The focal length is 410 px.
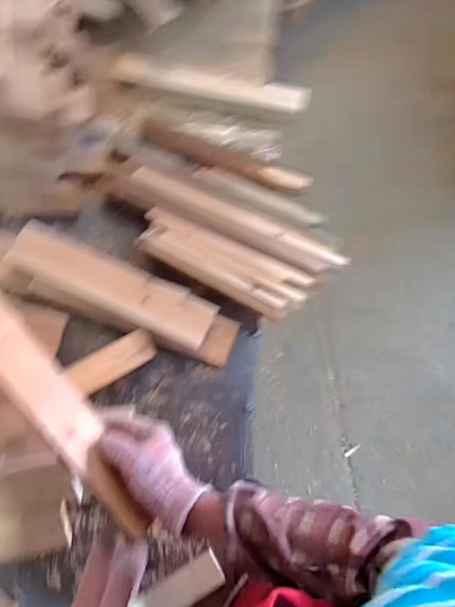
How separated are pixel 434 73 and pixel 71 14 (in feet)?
5.95

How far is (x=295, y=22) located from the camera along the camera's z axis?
1.39 metres

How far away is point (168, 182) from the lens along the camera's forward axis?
0.75m

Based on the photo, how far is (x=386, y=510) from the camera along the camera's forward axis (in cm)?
127.0

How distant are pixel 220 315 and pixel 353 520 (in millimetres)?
398

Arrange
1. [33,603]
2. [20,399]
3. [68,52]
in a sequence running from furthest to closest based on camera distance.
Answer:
[68,52]
[33,603]
[20,399]

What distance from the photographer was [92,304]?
0.71 metres

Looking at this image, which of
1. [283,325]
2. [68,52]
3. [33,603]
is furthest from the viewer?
[283,325]

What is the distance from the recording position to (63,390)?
1.619 feet

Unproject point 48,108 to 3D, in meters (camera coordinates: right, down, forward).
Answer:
(-0.335, -0.362, 0.735)

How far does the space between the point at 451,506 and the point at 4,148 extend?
1.51 meters

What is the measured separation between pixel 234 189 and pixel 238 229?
84mm

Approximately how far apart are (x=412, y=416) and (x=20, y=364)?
1248mm

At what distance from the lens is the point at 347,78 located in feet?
4.67

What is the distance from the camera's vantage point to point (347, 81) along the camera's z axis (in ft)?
4.68

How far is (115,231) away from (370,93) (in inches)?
43.26

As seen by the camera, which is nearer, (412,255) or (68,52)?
(68,52)

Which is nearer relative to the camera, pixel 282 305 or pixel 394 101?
pixel 282 305

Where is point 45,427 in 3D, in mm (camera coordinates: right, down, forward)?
(-209, 142, 456)

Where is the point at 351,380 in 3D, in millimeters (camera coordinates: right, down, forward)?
(396, 250, 1368)

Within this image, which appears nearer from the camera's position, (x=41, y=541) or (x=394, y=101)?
(x=41, y=541)

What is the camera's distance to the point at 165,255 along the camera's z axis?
727mm

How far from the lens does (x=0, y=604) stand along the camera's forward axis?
1.983 ft
